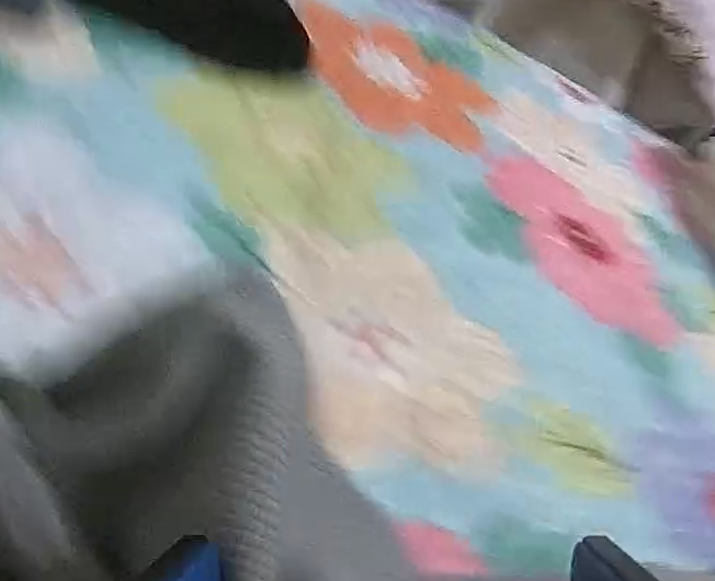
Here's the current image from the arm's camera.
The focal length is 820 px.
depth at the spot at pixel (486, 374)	37 cm
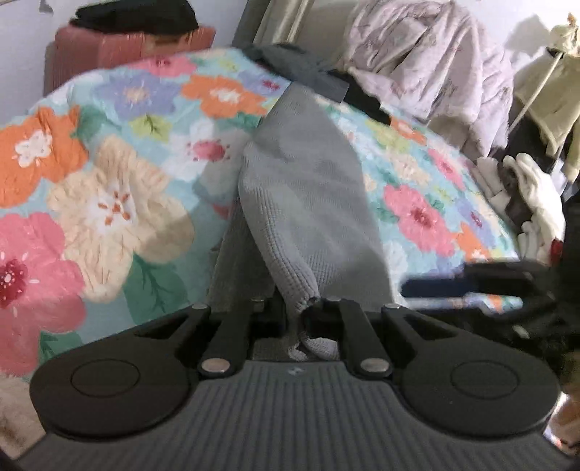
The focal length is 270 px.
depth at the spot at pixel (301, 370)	6 cm
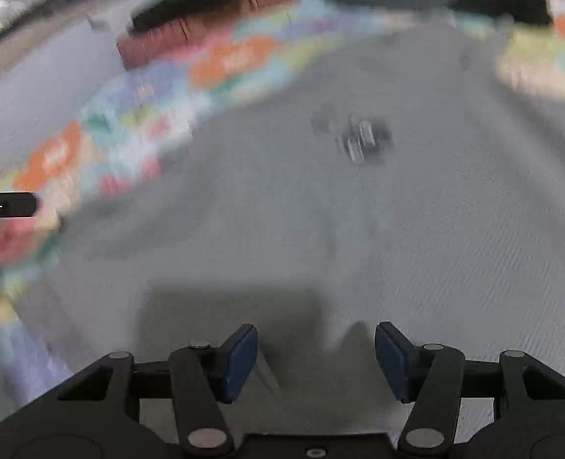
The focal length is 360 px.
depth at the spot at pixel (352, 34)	48 cm
